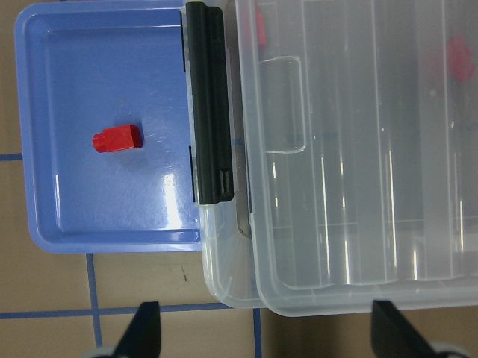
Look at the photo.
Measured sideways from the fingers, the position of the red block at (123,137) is 6.6 inches to the left.
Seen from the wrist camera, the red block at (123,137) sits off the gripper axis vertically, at 3.2 inches up.
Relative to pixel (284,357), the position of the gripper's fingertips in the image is higher.
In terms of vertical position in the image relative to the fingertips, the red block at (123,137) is further up.
